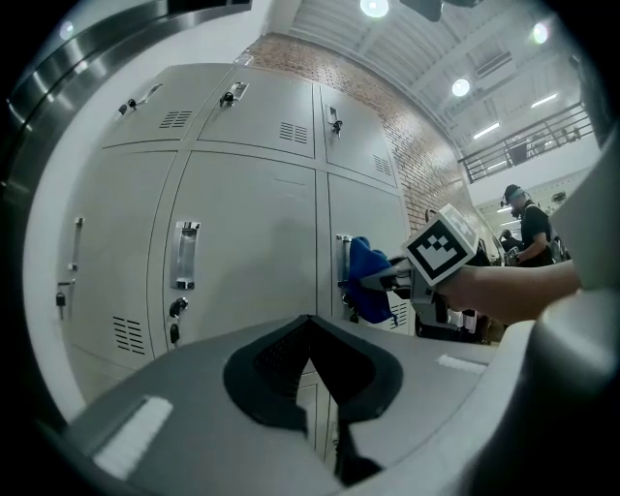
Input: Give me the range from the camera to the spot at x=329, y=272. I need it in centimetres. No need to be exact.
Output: 28 cm
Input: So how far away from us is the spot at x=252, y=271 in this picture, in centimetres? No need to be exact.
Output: 23 cm
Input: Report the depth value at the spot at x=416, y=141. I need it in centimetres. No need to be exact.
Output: 193 cm
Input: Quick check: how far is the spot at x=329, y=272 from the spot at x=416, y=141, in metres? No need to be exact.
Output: 3.11 m
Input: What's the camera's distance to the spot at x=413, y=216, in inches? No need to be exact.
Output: 56 in
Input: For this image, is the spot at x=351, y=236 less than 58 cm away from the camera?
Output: Yes
